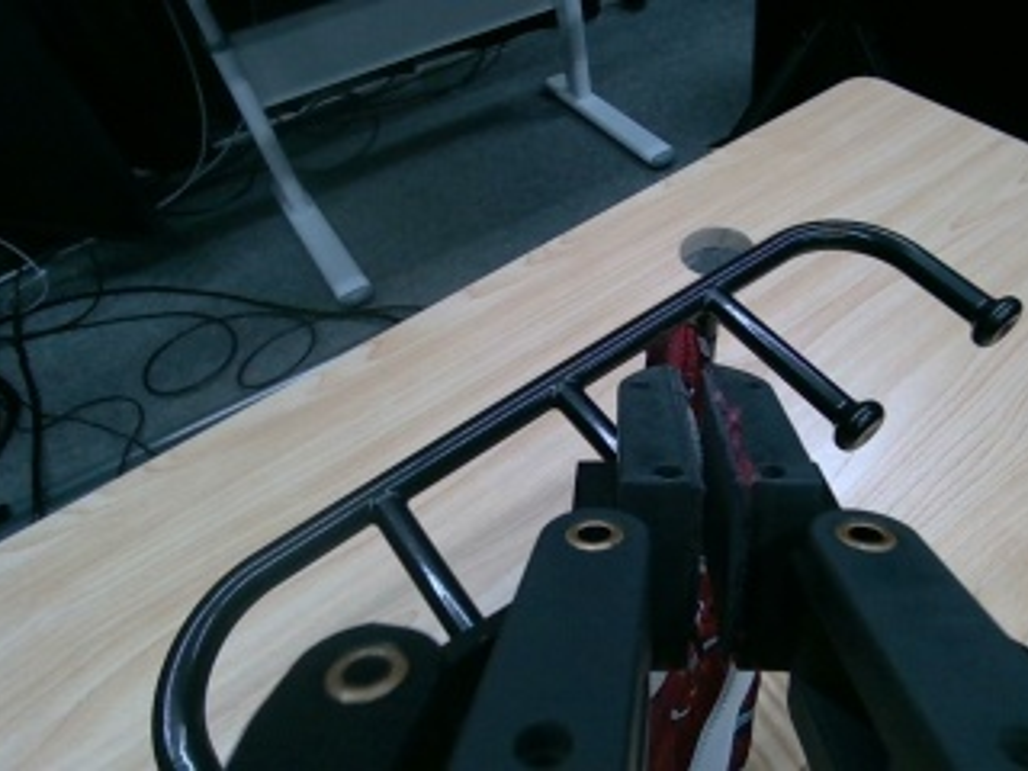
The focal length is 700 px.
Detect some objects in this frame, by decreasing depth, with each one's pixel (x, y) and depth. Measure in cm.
white metal table frame: [335, 43], 141.2 cm
black cable: [36, 460], 119.6 cm
black metal rack: [181, 740], 11.4 cm

